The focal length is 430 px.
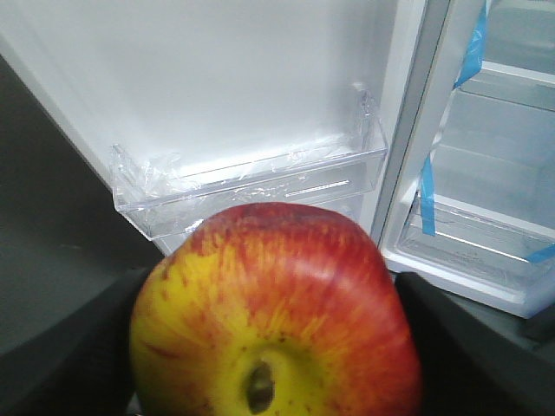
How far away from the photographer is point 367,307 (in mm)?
89

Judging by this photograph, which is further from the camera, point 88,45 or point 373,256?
point 88,45

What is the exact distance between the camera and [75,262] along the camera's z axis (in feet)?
3.86

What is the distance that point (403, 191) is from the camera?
2.307 feet

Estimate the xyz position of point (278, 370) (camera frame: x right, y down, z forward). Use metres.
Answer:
(0.000, 0.035, 0.086)

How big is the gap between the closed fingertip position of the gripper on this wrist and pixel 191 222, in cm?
40.7

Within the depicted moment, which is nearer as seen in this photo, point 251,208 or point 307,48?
point 251,208

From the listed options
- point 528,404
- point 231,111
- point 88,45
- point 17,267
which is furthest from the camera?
point 17,267

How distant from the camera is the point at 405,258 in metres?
0.98

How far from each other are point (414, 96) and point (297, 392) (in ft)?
1.52

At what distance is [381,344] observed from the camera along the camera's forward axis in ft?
0.30

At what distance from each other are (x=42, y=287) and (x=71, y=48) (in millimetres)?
968

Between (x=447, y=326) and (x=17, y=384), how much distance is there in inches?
3.07

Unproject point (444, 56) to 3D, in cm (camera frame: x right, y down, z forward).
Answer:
(15.2, -12.8, 40.2)

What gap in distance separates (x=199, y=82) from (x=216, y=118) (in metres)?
0.06

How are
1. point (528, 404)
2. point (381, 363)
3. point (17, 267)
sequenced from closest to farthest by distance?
point (528, 404) < point (381, 363) < point (17, 267)

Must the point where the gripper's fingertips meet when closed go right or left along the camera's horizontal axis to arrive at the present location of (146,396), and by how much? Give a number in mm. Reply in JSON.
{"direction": "left", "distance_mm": 29}

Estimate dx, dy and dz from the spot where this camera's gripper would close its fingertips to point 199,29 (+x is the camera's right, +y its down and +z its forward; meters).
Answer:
(-0.076, -0.185, 0.283)

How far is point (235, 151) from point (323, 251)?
46.9 centimetres

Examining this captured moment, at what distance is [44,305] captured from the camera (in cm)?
114.1

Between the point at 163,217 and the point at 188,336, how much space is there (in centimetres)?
42.3

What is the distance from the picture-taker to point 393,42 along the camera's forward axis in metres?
0.43

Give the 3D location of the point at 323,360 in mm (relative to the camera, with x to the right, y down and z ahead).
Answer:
(8, 33, 85)

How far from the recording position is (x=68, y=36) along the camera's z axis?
37.1cm

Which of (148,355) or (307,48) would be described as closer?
(148,355)

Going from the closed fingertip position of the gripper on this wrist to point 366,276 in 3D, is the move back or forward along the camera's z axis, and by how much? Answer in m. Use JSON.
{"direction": "back", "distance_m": 0.029}

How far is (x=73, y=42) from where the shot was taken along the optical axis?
1.234 feet
